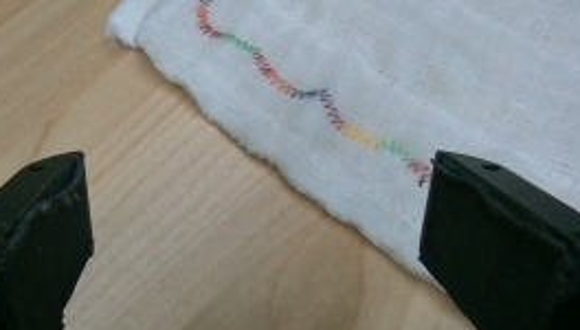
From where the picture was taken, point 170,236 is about 0.14 metres away.
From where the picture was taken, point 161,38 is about 0.18 metres away.
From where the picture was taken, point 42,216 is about 0.07 metres away.
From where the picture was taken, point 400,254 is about 0.14 metres away.
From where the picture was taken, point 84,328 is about 0.12 metres away.
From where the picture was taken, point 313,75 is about 0.18 metres away.
